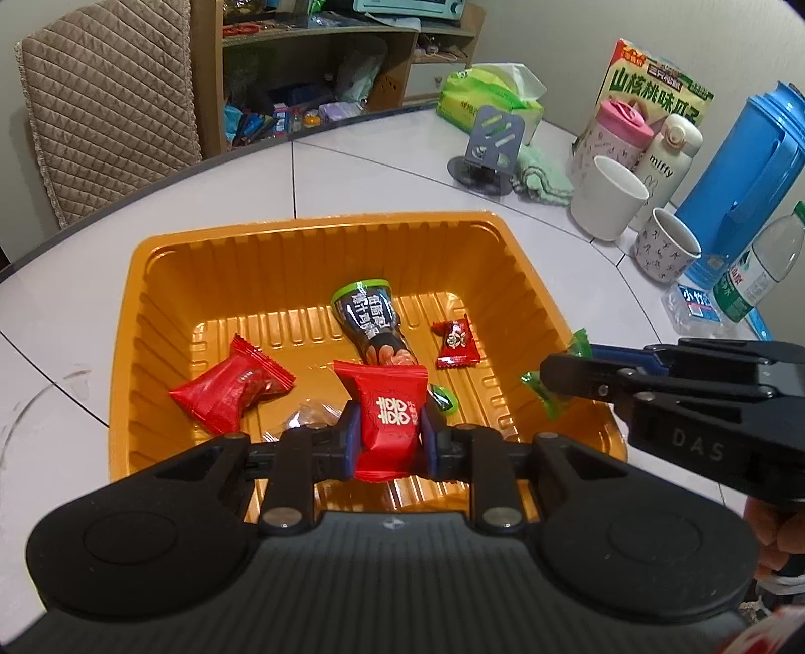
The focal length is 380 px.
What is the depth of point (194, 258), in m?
0.224
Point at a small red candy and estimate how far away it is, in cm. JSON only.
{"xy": [459, 350], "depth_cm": 27.1}
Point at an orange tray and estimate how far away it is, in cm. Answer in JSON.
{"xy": [264, 282], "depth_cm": 25.5}
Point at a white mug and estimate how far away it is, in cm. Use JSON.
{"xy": [610, 196], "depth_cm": 36.8}
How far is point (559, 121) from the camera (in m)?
1.021
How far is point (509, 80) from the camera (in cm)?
45.3
